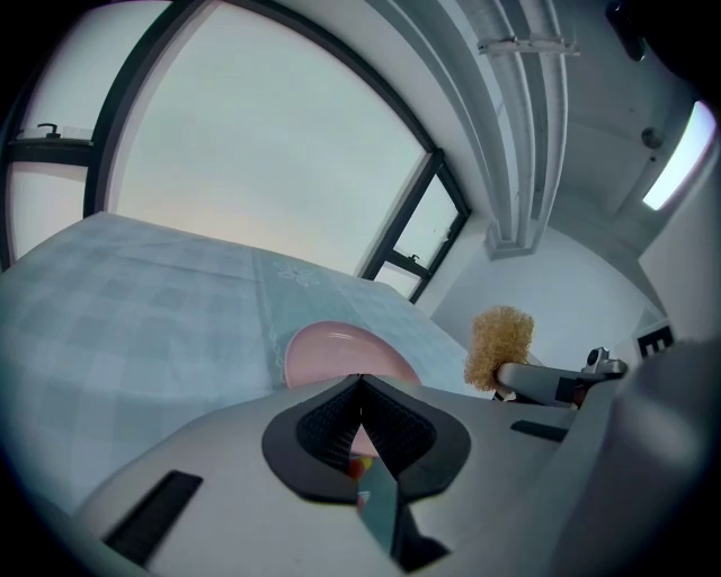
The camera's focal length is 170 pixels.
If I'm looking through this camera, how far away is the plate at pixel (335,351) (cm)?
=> Its depth is about 30.3 centimeters.
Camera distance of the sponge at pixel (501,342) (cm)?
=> 13.4 centimeters, roughly.
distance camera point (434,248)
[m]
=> It's 1.628 meters away.
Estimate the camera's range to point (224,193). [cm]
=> Looks like 58.7 centimeters.
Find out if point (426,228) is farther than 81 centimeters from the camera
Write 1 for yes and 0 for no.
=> 1
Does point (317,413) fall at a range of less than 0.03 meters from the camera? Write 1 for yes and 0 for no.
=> 0
